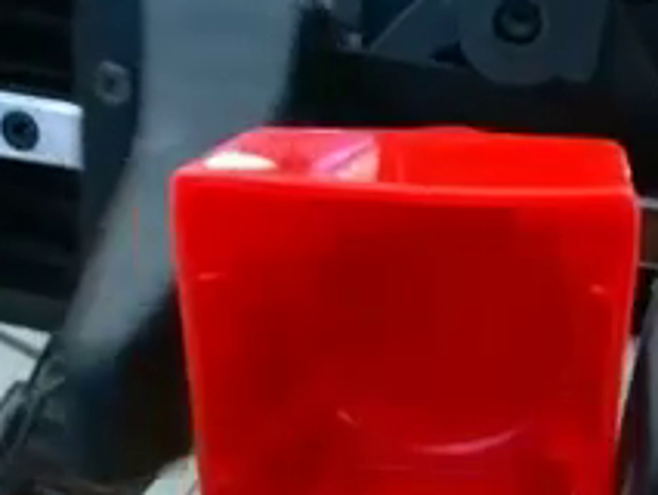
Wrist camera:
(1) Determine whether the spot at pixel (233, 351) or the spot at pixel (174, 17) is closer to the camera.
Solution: the spot at pixel (233, 351)
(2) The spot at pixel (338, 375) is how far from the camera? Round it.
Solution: ~0.08 meters
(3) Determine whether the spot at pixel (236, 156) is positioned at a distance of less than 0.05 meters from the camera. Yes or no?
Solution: no
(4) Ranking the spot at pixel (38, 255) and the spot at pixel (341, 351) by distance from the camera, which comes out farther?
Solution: the spot at pixel (38, 255)
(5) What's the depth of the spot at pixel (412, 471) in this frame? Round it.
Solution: ~0.08 meters
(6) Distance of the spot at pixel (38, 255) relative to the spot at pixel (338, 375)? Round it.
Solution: ~0.10 meters
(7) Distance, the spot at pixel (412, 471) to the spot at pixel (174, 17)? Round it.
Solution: ~0.07 meters
